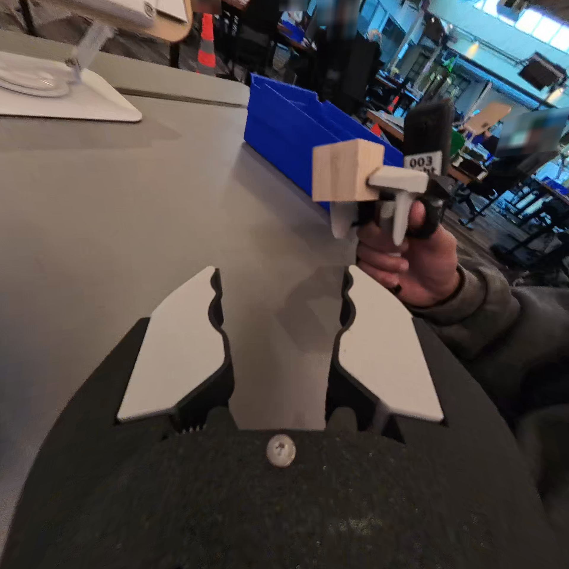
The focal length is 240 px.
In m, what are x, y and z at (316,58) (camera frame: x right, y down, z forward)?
(0.393, -2.737, 2.888)

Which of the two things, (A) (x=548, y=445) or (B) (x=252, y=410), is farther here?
(A) (x=548, y=445)

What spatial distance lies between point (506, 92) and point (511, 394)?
6.976 m

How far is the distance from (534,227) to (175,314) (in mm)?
6404

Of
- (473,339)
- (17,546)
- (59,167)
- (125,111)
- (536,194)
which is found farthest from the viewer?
(536,194)

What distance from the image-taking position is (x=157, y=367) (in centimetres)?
7.1

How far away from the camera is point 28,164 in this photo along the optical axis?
0.777 ft

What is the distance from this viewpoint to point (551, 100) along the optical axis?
415.1 centimetres

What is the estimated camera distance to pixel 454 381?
0.067m

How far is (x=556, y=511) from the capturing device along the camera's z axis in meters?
0.181

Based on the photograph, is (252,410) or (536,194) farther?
(536,194)

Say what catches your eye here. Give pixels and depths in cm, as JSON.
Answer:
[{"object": "grey tabletop", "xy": [123, 231], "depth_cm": 23.1}, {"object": "wooden cube", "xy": [346, 174], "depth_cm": 16.6}, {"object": "blue bin", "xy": [286, 123], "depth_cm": 39.4}]

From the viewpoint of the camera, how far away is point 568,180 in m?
4.113

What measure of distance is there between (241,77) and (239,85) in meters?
3.378

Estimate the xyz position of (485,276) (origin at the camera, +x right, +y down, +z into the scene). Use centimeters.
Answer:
(24.2, -0.9, 28.7)

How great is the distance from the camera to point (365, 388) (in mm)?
65

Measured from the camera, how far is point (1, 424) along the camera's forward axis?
0.125 m

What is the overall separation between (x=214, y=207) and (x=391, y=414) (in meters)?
0.307
